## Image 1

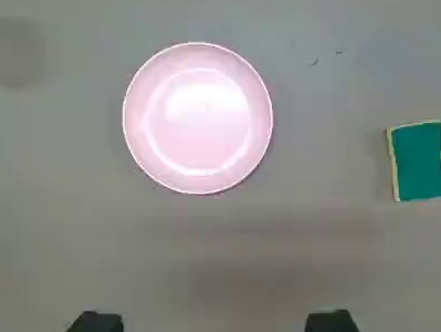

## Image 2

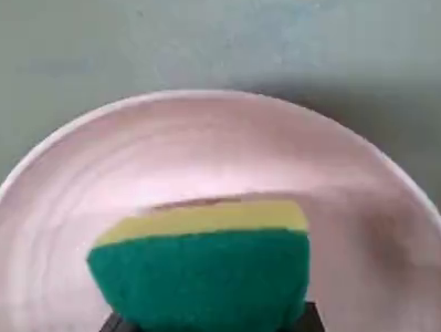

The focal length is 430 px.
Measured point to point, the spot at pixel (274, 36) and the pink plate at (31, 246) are one hundred thirty-three millimetres apart.
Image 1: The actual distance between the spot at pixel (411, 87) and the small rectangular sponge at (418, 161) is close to one hundred two millimetres.
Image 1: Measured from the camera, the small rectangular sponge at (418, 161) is five hundred fifty-five millimetres away.
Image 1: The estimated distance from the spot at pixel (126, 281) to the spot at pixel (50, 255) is one hundred sixteen millimetres.
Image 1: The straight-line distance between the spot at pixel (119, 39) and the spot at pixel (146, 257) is three hundred three millimetres.
